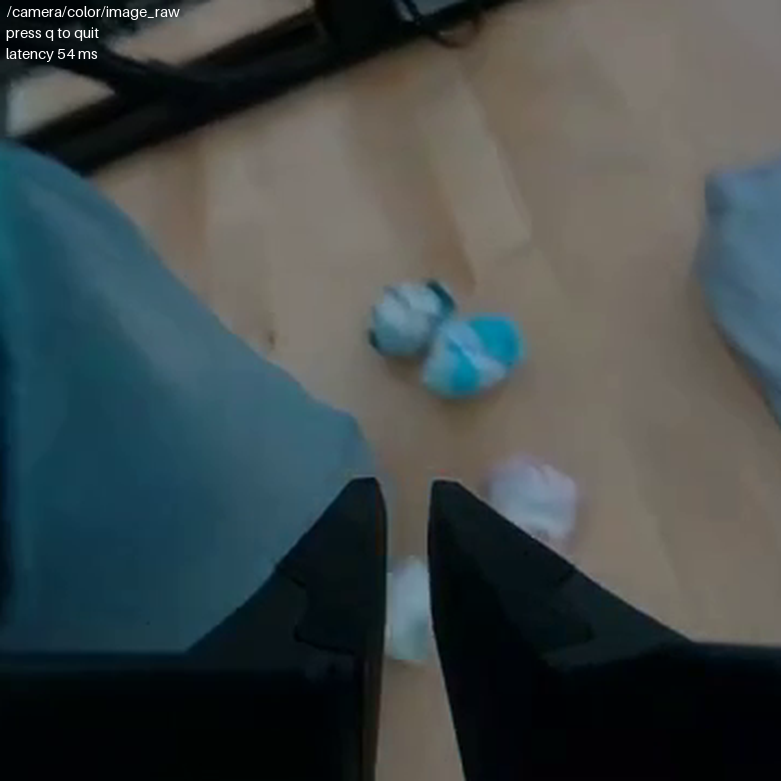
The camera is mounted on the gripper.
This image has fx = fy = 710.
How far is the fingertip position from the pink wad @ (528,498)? about 260 mm
